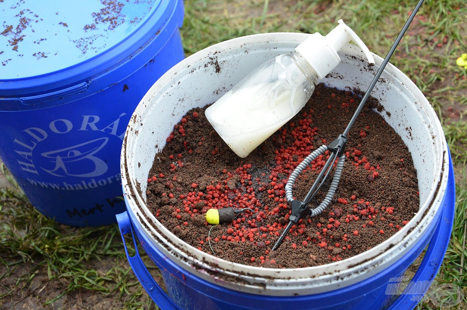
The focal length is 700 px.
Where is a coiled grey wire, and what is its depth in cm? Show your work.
Position in the image: (331, 187)
Edge pixels: (291, 202), (342, 155)
Span in the image = √((342 - 291)² + (202 - 155)²) = 69 px
Actual span ≈ 6.4 cm
Depth = focal length × actual span / span in the image = 700 × 6.4 / 69 = 64.9 cm
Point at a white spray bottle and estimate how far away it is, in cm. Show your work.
Position in the image: (277, 90)
Edge pixels: (221, 136), (352, 31)
Span in the image = √((352 - 221)² + (136 - 31)²) = 168 px
Actual span ≈ 16.6 cm
Depth = focal length × actual span / span in the image = 700 × 16.6 / 168 = 69.2 cm
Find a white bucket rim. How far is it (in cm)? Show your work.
Position in the image: (282, 276)
Edge pixels: (123, 173), (429, 224)
Span in the image = √((429 - 123)² + (224 - 173)²) = 310 px
Actual span ≈ 24.7 cm
Depth = focal length × actual span / span in the image = 700 × 24.7 / 310 = 55.8 cm
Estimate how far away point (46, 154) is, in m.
0.712
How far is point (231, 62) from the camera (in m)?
0.727
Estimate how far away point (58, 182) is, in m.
0.752
